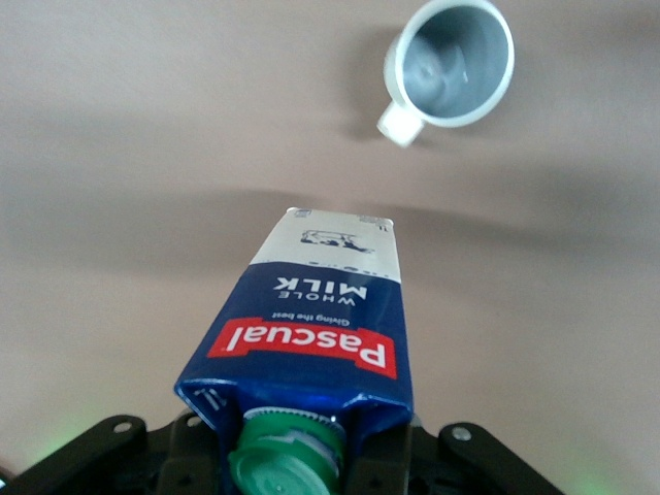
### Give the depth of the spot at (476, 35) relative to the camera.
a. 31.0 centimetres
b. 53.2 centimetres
a

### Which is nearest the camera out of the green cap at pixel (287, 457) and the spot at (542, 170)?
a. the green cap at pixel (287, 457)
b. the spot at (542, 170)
a

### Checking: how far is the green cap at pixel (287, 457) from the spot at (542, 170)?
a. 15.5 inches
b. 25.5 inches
a

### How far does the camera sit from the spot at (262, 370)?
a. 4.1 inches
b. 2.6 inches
a

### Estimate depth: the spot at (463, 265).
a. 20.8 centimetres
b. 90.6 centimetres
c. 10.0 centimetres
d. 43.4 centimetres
d

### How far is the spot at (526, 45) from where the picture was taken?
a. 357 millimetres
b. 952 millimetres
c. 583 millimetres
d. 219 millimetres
a

